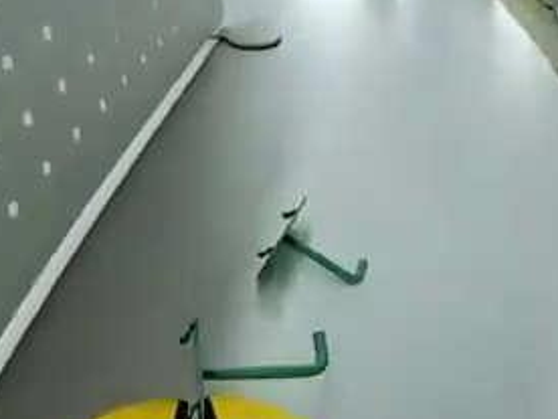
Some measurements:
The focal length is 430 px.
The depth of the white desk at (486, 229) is 217 mm.
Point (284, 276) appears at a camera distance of 191 mm.
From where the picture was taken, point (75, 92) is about 171 mm away.
